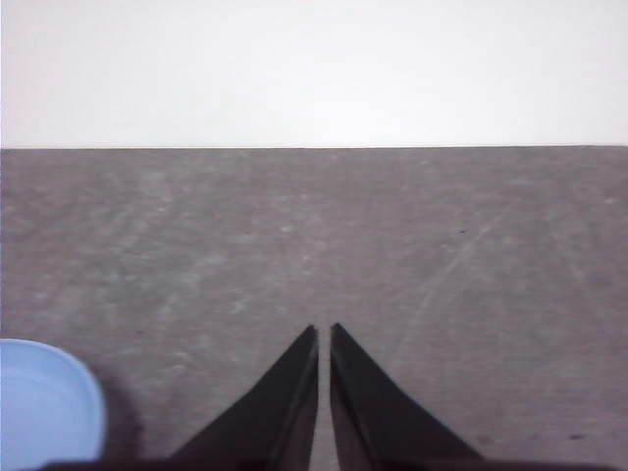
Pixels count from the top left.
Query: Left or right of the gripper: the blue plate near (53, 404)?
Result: left
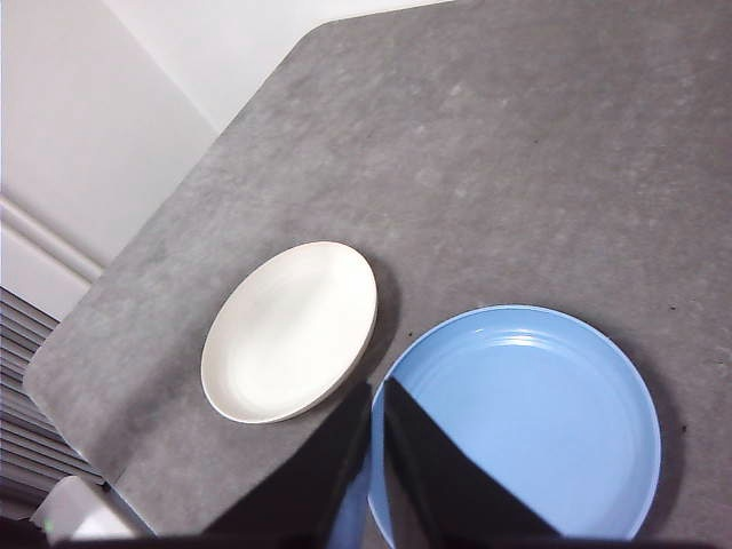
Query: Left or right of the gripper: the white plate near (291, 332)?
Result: left
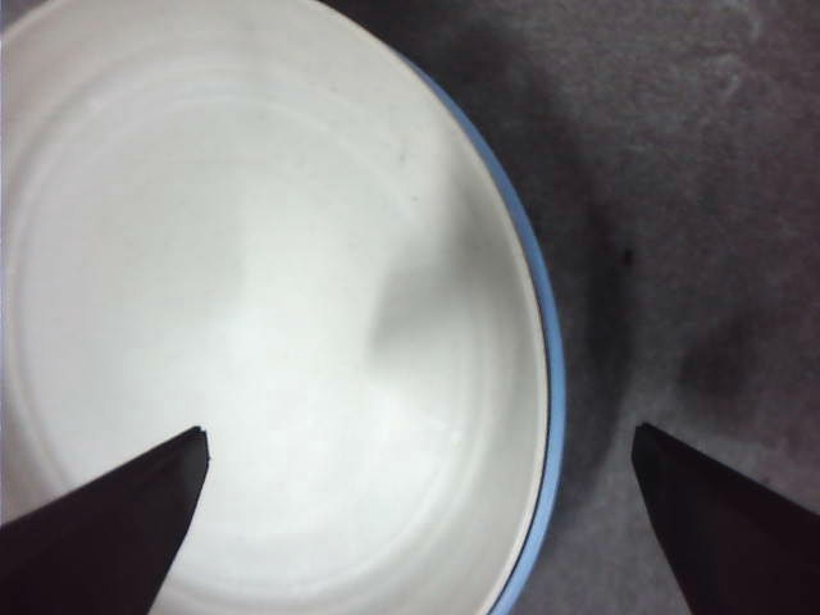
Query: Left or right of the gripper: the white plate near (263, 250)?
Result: left
